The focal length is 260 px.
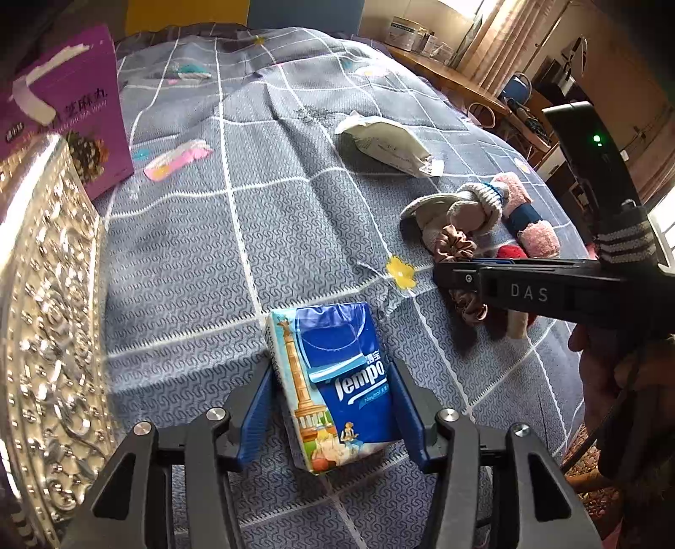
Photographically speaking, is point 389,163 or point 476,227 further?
point 389,163

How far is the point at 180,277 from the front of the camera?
138 millimetres

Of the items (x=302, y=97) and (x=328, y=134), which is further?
(x=302, y=97)

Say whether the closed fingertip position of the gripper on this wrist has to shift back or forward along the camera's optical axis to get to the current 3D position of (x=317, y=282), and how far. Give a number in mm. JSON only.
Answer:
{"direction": "forward", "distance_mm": 30}

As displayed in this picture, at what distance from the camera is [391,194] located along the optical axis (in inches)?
8.64

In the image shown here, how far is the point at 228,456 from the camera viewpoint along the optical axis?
0.06m

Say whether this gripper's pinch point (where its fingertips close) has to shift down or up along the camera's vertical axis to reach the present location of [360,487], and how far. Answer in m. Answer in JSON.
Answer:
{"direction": "down", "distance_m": 0.067}

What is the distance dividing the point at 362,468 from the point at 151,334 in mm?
136

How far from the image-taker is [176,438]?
0.213ft

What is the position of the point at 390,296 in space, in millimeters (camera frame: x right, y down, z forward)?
(39, 1, 167)

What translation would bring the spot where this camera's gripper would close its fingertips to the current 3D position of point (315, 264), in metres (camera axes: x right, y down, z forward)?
(-0.010, -0.054, 0.036)

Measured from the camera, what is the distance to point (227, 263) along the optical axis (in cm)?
15.1

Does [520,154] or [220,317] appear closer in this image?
[220,317]

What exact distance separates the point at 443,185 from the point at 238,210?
0.22 m

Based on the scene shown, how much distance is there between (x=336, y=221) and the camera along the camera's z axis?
187 millimetres

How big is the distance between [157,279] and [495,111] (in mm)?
1254

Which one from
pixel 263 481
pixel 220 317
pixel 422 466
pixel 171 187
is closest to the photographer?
pixel 422 466

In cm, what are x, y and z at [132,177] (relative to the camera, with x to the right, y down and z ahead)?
(-17.3, -10.2, 15.8)

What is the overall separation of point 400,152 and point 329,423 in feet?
0.78

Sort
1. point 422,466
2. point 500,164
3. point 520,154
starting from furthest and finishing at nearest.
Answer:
point 520,154 > point 500,164 > point 422,466

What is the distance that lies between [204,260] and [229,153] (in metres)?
0.11

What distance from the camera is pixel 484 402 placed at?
0.486 ft

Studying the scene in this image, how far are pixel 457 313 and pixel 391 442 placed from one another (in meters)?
0.12

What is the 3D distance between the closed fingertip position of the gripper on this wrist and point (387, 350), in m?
0.04

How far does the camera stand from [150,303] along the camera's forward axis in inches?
4.92

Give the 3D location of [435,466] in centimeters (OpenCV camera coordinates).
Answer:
(3.2, 5.2, 6.2)

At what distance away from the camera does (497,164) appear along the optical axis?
13.28 inches
